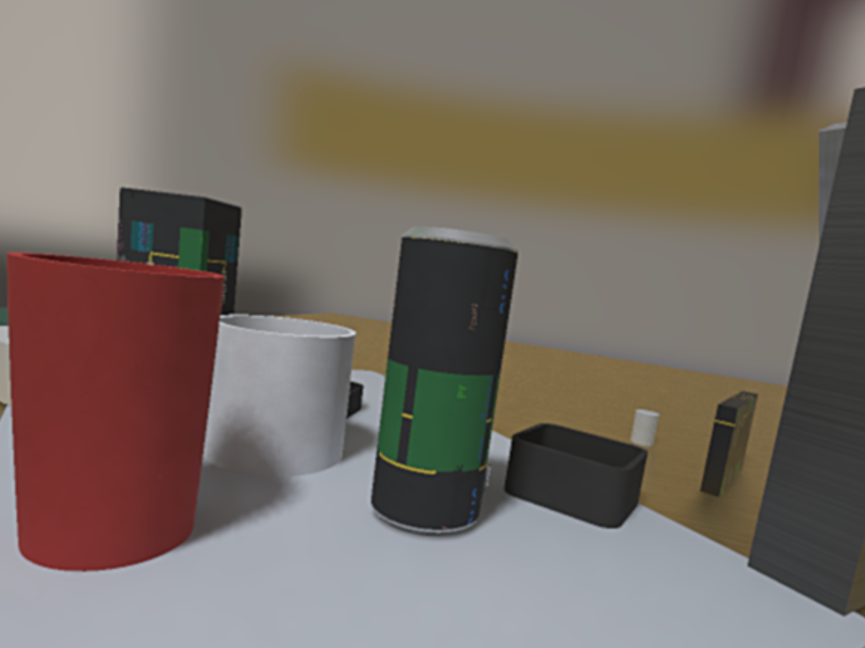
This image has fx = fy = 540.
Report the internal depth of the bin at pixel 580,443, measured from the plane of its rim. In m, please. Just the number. 0.03
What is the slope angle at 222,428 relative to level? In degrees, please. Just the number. 90
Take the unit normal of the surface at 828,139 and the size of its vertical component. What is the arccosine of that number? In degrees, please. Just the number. 65
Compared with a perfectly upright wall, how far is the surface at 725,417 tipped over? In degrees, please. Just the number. 0
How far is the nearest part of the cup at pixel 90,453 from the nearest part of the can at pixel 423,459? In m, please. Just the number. 0.07
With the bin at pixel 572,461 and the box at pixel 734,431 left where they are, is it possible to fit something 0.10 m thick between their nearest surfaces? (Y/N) N
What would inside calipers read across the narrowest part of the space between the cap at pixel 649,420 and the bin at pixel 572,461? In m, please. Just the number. 0.14
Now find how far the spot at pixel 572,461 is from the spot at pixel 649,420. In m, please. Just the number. 0.20
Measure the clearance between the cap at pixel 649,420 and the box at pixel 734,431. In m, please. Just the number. 0.05
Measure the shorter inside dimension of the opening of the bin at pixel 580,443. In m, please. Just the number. 0.05
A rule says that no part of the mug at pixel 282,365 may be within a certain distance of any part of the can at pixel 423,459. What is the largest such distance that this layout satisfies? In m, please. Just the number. 0.04
